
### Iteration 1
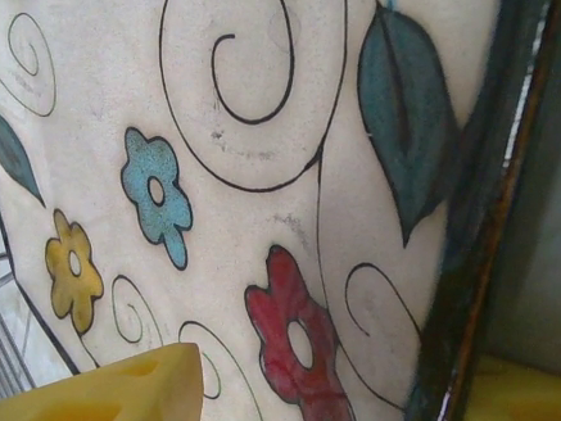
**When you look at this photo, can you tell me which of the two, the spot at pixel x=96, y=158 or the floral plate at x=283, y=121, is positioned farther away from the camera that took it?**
the spot at pixel x=96, y=158

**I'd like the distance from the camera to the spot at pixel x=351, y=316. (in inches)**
3.3 inches


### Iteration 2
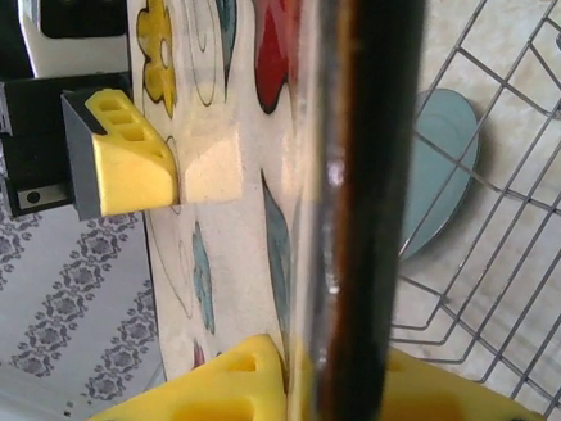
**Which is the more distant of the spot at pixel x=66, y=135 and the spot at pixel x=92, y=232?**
the spot at pixel x=92, y=232

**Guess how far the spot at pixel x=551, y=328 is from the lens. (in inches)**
14.1 inches

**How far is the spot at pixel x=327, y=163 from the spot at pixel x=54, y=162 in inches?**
9.1 inches

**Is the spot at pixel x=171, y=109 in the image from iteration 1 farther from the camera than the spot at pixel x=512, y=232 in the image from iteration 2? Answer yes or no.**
no

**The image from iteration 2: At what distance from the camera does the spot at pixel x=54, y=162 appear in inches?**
9.6 inches

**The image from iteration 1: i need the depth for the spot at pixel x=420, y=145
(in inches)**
2.5 inches

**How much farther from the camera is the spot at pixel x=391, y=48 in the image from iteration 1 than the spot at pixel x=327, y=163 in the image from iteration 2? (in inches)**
0.9 inches

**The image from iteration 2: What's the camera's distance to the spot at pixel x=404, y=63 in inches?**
1.6 inches

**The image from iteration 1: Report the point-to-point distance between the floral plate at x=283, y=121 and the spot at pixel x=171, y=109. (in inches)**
1.5 inches

